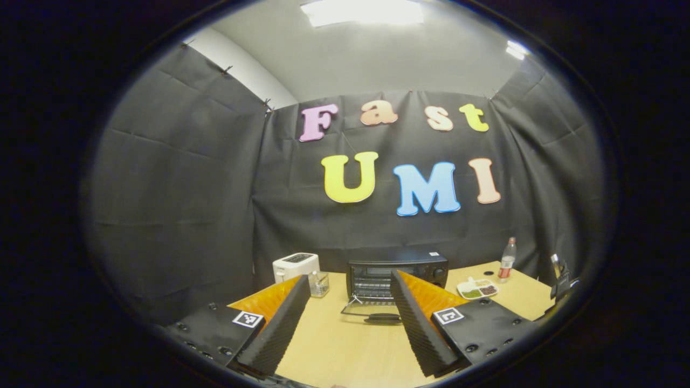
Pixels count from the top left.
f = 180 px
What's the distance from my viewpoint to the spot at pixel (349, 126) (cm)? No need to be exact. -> The depth is 113 centimeters.
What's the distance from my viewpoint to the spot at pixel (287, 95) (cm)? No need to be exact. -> 229 centimeters or so.
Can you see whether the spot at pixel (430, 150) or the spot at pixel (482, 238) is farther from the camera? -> The spot at pixel (430, 150) is the farther one.
